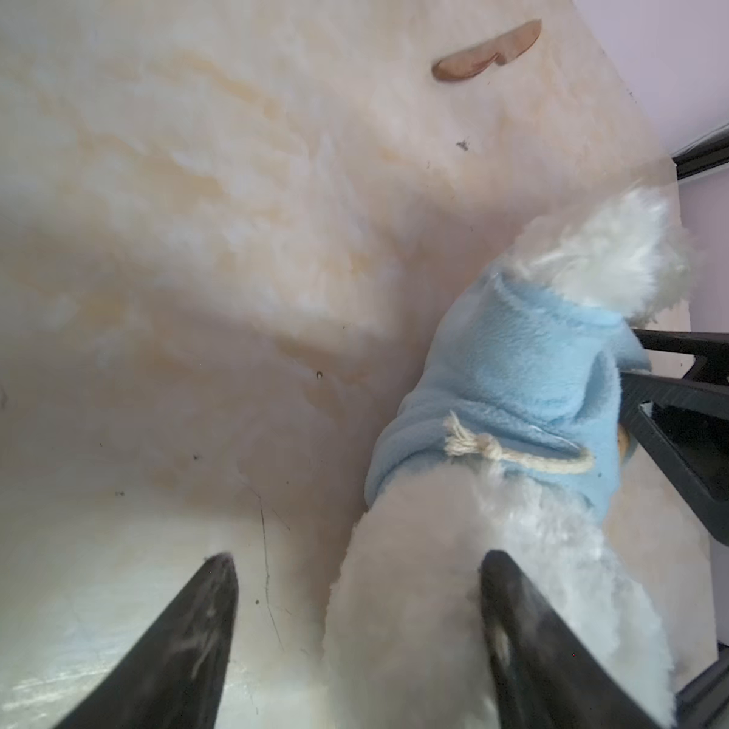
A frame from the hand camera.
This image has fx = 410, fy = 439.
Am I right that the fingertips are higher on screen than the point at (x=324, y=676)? yes
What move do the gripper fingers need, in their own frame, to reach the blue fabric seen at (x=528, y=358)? 2.6in right, 0.6in up, 2.8in forward
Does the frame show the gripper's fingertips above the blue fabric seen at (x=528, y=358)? no
